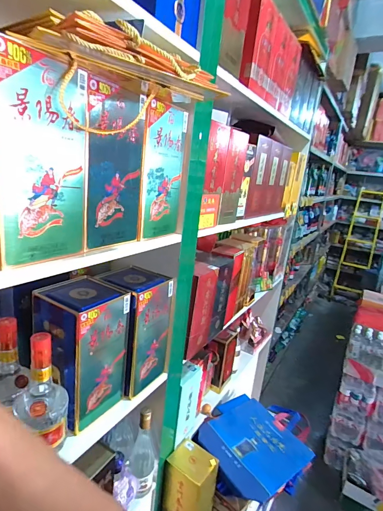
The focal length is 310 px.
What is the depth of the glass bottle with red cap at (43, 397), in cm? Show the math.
Endpoints: (49, 334), (44, 440)
Physical size ≈ 20.0 cm
Size in pixels = √((49 − 44)² + (440 − 334)²) = 106 px
Depth = focal length × physical size ÷ size in pixels = 310 × 20.0 ÷ 106 = 58.5 cm
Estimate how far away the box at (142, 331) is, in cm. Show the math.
Endpoints: (108, 272), (138, 394)
Physical size ≈ 32.0 cm
Size in pixels = √((138 − 108)² + (394 − 272)²) = 126 px
Depth = focal length × physical size ÷ size in pixels = 310 × 32.0 ÷ 126 = 78.7 cm
